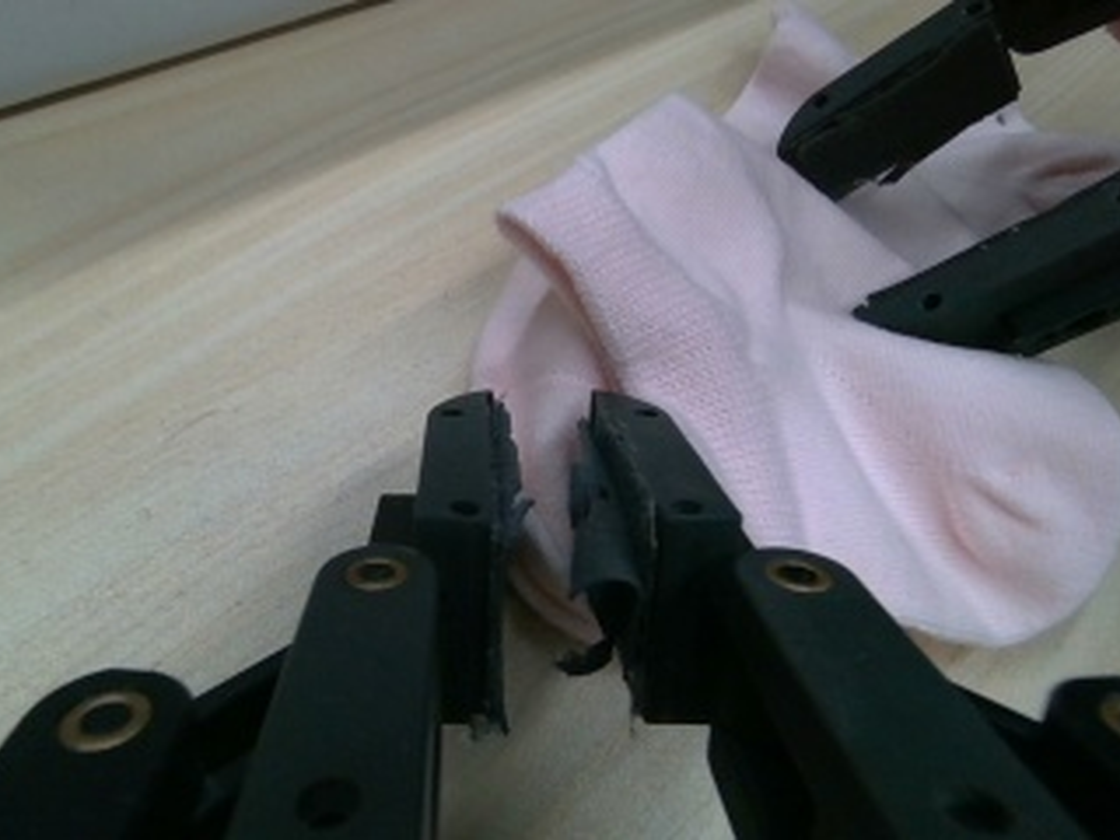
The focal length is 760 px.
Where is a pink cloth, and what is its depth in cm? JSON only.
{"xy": [922, 460], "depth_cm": 10.8}
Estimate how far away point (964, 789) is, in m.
0.043
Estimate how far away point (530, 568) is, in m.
0.096
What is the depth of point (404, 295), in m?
0.137
